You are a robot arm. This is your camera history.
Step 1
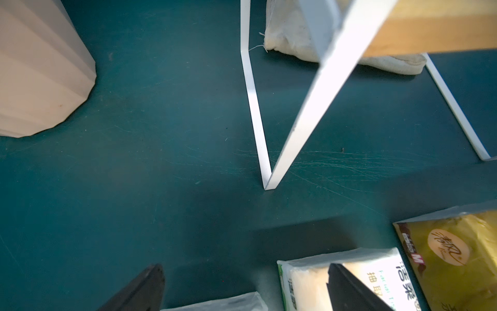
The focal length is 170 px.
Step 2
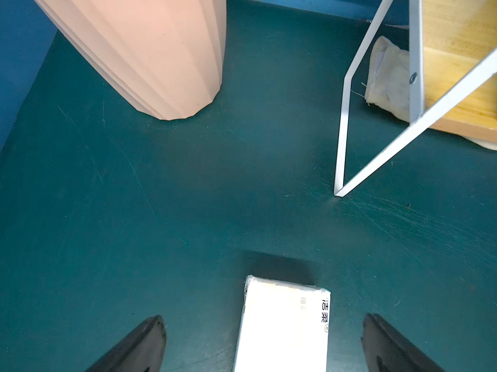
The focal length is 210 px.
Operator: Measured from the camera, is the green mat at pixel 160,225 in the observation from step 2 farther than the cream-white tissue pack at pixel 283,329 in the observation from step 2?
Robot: yep
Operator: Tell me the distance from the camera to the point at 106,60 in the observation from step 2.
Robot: Depth: 20.2 centimeters.
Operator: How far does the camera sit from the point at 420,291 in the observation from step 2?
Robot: Approximately 24.8 centimeters.
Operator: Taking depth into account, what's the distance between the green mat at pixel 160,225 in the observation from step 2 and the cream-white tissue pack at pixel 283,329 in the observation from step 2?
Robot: Looks like 18.2 centimeters.
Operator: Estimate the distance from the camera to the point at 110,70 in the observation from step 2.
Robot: Maybe 21.8 centimeters.
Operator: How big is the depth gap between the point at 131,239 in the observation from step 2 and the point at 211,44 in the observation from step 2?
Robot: 3.8 centimeters more distance.
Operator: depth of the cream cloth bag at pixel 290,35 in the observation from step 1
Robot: It's 23.9 centimeters away.
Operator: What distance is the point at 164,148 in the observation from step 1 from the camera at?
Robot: Around 19.8 centimeters.
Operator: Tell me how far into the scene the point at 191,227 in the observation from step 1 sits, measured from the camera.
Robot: Close to 17.4 centimeters.
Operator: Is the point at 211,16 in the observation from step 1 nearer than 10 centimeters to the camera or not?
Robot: nope
